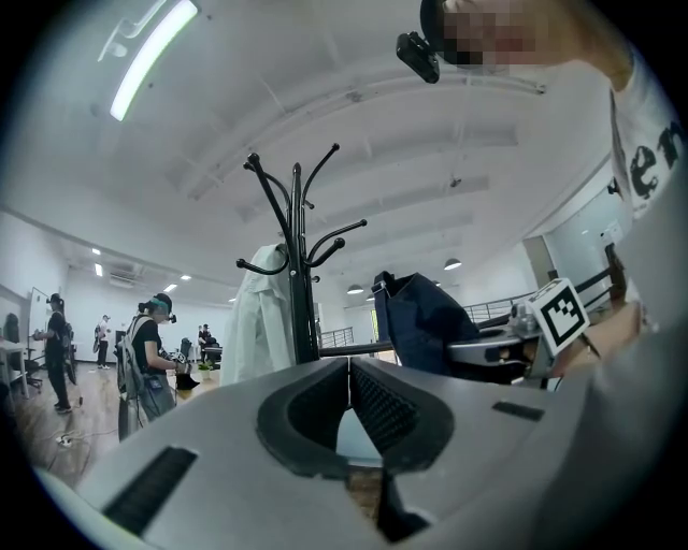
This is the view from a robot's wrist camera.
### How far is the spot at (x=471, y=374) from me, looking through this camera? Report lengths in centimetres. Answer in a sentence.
Seen from the camera, the spot at (x=471, y=374) lies at a depth of 16 centimetres.

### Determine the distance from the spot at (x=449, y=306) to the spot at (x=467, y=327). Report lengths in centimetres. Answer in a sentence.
The real-world distance between the spot at (x=449, y=306) and the spot at (x=467, y=327) is approximately 4 centimetres.

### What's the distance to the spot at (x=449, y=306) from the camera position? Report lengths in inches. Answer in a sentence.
The estimated depth of the spot at (x=449, y=306) from the camera is 8 inches.

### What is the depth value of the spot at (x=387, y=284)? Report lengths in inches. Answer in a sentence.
The depth of the spot at (x=387, y=284) is 10 inches.

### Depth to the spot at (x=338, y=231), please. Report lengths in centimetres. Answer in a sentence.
The estimated depth of the spot at (x=338, y=231) from the camera is 44 centimetres.

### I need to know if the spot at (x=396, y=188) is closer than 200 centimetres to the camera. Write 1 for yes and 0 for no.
0

